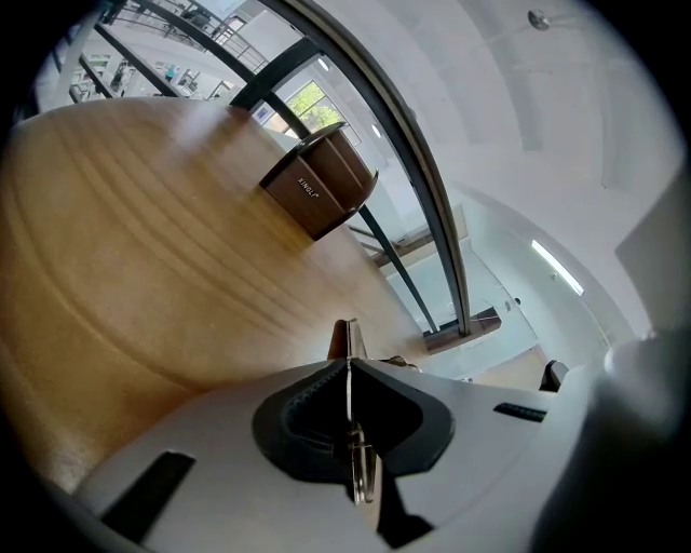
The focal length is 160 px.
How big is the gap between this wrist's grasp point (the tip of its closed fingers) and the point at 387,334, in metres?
0.223

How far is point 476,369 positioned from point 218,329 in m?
3.323

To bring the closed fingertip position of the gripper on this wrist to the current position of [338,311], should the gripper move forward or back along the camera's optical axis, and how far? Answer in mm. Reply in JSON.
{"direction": "forward", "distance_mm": 85}

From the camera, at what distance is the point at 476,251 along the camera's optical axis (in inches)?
127.42

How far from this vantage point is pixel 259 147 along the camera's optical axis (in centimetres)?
19.8

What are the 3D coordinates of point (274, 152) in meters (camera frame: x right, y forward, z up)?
(-0.124, 0.234, 0.225)

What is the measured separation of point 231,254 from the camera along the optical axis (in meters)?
0.105

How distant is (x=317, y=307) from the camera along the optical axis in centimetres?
16.6

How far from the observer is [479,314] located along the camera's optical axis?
1.040 m

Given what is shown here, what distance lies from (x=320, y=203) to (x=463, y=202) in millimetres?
3710

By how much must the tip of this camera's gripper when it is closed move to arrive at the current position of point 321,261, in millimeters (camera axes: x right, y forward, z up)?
(-39, 102, 76)

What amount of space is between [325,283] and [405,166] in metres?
0.382

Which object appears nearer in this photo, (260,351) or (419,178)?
(260,351)

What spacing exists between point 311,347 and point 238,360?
0.063 m

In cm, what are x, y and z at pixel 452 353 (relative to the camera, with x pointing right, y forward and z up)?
(192.7, 243.7, -132.8)

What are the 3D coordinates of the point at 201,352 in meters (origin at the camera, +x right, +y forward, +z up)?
(-0.075, 0.065, -0.039)

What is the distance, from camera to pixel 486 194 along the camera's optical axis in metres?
1.610

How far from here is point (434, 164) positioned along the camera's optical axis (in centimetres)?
34.0

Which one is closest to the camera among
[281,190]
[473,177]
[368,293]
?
[281,190]

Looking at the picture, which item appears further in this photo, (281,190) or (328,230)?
(328,230)

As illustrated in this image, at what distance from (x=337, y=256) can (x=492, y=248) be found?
175.70 inches

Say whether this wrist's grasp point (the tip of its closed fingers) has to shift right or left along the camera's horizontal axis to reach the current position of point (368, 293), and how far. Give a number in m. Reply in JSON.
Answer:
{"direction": "right", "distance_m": 0.041}

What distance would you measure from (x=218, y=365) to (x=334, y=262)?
0.643ft

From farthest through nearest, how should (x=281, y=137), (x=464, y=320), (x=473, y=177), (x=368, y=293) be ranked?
1. (x=473, y=177)
2. (x=281, y=137)
3. (x=464, y=320)
4. (x=368, y=293)

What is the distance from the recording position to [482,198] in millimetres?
1746

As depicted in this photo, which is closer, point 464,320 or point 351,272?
point 351,272

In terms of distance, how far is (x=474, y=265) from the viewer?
310.7cm
